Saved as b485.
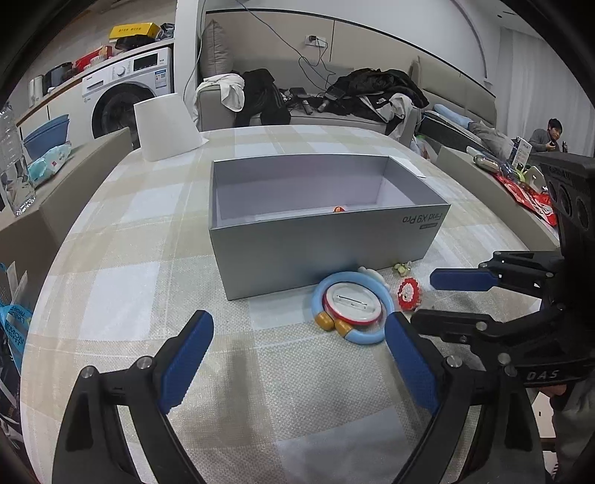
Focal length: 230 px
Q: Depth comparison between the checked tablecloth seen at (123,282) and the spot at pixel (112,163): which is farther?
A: the spot at pixel (112,163)
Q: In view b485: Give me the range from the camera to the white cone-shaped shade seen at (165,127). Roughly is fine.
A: 12 inches
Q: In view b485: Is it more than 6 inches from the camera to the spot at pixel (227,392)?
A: no
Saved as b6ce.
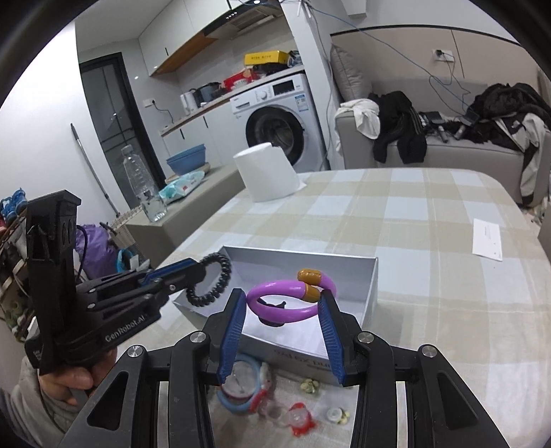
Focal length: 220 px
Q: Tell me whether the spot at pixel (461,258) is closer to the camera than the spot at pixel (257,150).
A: yes
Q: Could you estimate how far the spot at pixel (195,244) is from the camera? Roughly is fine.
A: 17 inches
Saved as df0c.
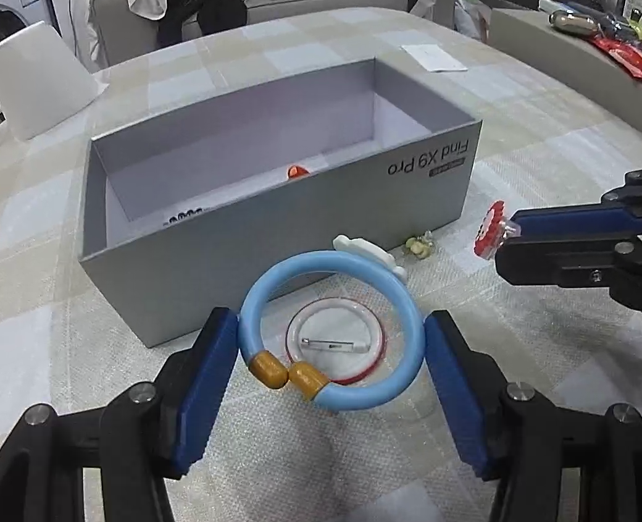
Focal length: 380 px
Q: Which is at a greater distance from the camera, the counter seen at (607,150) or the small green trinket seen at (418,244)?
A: the counter
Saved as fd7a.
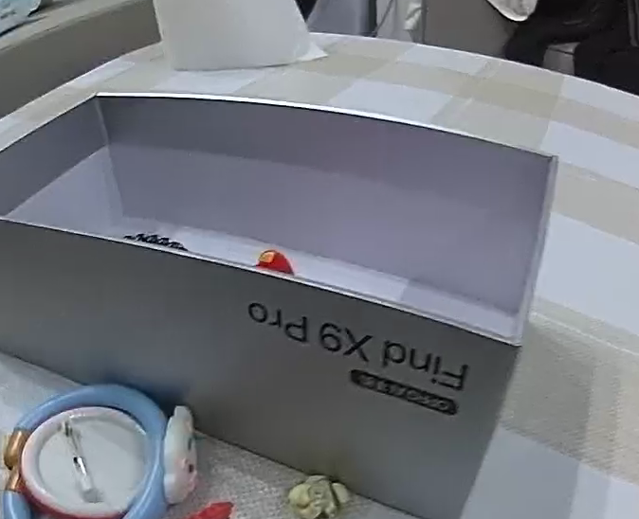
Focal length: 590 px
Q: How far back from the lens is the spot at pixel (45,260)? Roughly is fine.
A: 6 inches
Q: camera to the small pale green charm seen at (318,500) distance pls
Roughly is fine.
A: 5 inches
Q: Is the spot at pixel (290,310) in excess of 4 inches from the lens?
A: yes
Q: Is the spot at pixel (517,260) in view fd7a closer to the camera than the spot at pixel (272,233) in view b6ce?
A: yes
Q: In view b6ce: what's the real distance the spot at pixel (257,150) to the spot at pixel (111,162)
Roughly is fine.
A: 83 inches
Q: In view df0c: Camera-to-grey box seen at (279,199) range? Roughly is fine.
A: 5 inches
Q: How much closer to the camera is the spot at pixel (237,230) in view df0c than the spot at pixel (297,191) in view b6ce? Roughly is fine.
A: 15 inches
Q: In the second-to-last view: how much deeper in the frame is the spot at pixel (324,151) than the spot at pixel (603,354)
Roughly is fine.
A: 4 inches
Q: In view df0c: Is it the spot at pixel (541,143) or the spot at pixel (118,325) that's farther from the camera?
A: the spot at pixel (541,143)
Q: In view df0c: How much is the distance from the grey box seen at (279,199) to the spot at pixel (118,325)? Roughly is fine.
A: 4 inches
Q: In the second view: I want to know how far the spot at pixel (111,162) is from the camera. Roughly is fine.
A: 67 inches
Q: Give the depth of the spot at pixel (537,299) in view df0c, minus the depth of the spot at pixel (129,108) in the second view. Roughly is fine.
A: -61 inches
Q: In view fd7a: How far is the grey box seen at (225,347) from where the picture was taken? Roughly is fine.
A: 5 inches
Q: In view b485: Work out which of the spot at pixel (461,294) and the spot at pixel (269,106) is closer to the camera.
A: the spot at pixel (461,294)
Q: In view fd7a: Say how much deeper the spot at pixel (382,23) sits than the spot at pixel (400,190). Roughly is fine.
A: 47 inches
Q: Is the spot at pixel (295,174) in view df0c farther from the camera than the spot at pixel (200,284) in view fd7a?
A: yes
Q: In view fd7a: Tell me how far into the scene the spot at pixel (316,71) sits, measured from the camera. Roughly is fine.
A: 18 inches
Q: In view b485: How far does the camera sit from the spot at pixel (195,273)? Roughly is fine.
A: 7 inches
